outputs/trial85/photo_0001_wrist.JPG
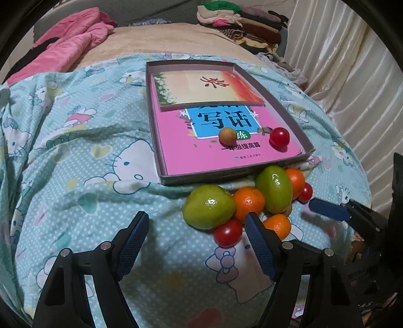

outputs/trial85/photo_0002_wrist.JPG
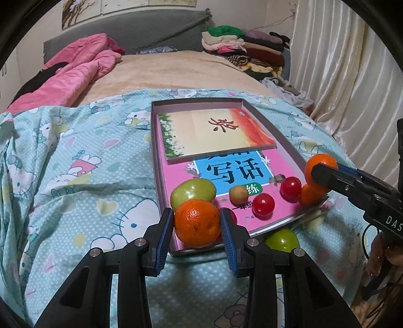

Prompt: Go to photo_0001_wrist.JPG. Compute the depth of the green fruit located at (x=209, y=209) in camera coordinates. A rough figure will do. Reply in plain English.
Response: Maybe 5 in.

